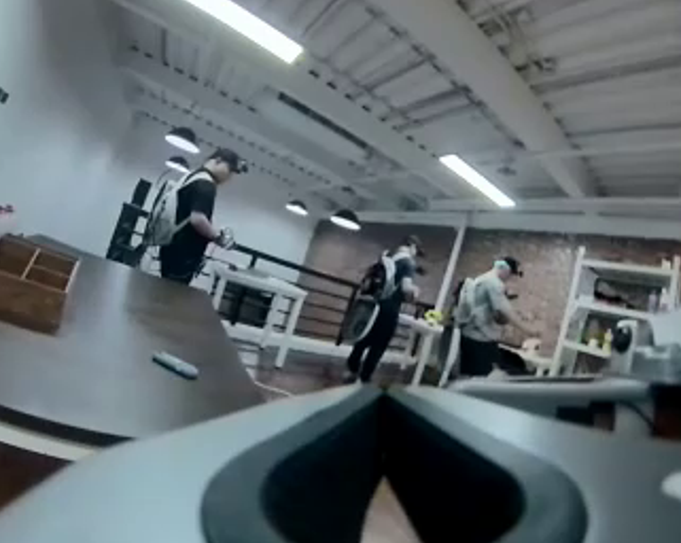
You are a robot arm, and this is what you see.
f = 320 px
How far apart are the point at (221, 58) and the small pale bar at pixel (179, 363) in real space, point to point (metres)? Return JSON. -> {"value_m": 4.03}
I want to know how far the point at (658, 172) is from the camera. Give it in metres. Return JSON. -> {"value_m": 2.27}
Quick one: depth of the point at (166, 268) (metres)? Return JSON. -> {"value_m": 2.04}
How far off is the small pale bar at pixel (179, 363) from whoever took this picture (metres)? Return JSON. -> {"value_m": 0.63}
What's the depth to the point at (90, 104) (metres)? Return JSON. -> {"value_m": 3.32}
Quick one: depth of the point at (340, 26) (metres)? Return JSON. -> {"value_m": 2.26}
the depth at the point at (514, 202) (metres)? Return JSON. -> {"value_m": 3.25}
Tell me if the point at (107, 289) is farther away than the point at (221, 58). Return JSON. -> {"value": false}
